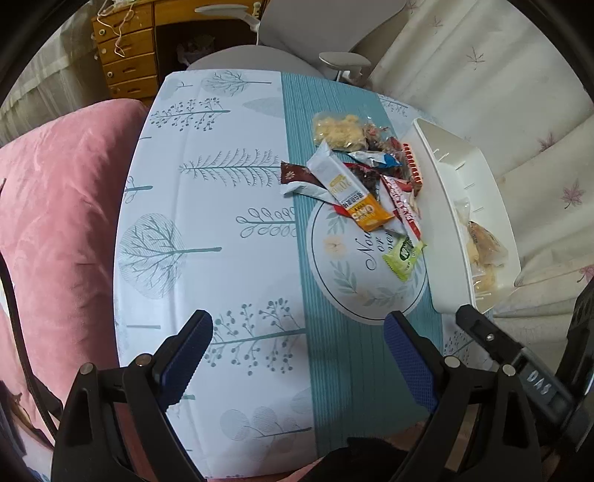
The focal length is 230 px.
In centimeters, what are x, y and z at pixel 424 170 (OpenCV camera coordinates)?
(19.2, -12.2, 28.8)

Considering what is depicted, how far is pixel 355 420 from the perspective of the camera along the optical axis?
0.229 m

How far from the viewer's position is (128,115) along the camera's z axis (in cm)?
39.3

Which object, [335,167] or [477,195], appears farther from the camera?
[477,195]

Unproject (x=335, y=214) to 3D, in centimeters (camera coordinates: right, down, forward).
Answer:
(5.2, -4.9, 29.4)

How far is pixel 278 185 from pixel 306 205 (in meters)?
0.044

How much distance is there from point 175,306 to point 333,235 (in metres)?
0.204

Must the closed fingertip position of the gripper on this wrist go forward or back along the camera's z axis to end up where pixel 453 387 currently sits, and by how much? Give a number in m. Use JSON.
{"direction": "back", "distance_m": 0.078}

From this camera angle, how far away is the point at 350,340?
256mm

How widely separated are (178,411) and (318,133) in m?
0.405

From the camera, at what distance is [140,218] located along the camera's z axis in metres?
0.225

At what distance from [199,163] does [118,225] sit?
13.1cm

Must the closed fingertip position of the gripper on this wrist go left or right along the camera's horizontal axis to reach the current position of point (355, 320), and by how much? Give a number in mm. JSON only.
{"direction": "right", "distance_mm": 73}

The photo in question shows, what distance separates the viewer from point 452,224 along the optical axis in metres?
0.249

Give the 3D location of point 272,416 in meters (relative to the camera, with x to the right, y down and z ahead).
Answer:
(-0.026, 0.186, 0.209)

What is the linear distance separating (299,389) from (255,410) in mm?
56

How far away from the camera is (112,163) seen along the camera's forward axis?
0.373 meters

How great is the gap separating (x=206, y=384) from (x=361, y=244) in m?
0.254

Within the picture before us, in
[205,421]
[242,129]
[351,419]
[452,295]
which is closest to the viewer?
[205,421]

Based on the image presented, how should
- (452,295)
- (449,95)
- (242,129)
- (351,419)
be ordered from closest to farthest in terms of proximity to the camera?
1. (351,419)
2. (452,295)
3. (242,129)
4. (449,95)

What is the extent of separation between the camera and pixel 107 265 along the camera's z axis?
37.5 cm

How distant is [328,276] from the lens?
0.269 metres

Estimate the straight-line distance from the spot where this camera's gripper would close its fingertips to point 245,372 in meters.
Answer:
0.138

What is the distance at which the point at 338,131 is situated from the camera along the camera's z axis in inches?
11.98

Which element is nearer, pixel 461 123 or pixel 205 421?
pixel 205 421

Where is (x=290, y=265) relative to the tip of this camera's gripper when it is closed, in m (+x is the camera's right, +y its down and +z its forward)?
(-0.006, -0.020, 0.130)

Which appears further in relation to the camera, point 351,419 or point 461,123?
point 461,123
